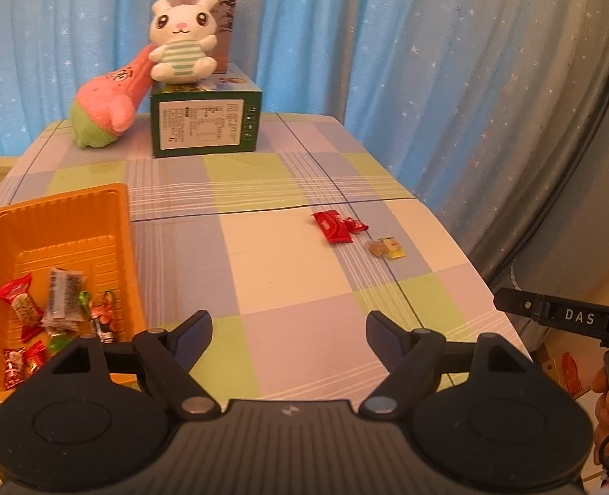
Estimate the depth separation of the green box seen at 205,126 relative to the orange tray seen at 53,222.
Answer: 201 mm.
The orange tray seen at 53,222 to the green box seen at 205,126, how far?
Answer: 314 mm.
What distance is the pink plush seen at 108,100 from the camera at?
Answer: 453 mm.
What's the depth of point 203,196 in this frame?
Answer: 463 mm.
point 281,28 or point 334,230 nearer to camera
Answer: Point 334,230.
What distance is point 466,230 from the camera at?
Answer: 1192 mm.
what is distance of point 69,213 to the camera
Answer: 321 mm.
